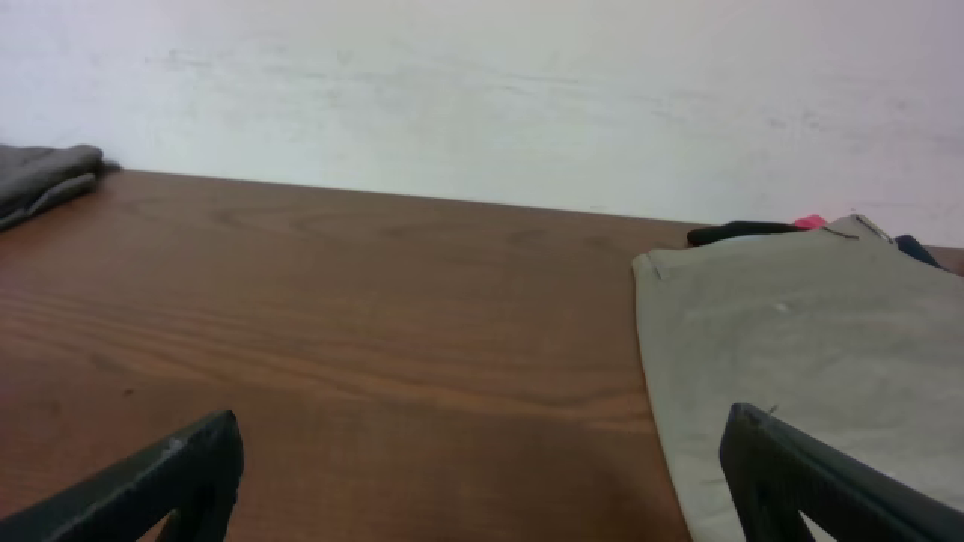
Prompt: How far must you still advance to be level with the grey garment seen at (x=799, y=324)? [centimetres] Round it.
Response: 28 cm from the fingertips.

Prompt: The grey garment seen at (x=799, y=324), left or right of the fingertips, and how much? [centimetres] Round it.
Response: About 27 cm right, I think.

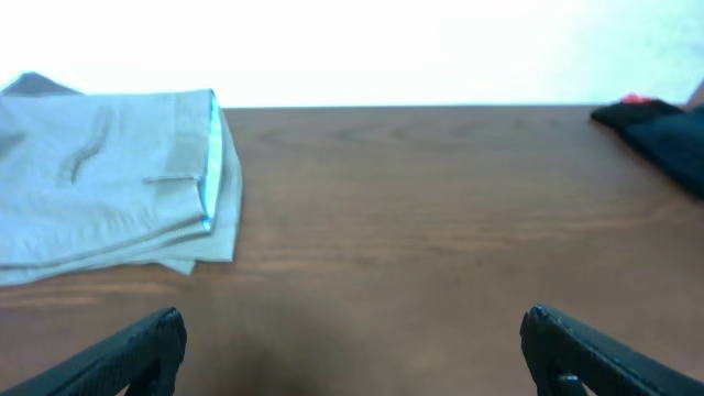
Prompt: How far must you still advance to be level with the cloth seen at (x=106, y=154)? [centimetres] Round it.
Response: 26 cm from the fingertips.

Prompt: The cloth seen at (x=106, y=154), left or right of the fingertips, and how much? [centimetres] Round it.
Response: About 25 cm left, I think.

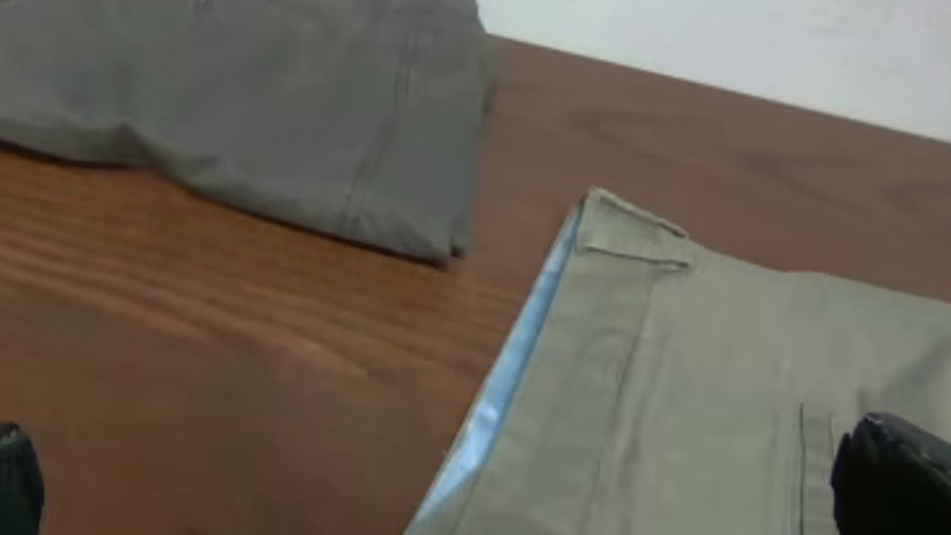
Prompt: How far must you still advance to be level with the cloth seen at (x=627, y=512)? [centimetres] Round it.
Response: 14 cm from the fingertips.

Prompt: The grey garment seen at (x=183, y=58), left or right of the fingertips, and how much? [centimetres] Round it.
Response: About 13 cm left, I think.

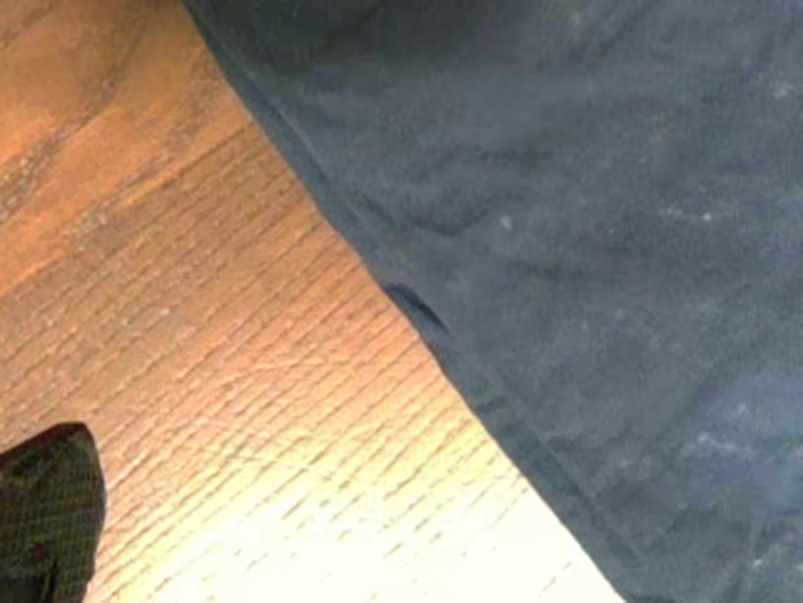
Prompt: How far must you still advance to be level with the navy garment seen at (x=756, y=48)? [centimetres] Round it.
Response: 14 cm from the fingertips.

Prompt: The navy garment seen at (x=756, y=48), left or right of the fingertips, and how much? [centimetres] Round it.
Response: About 7 cm right, I think.

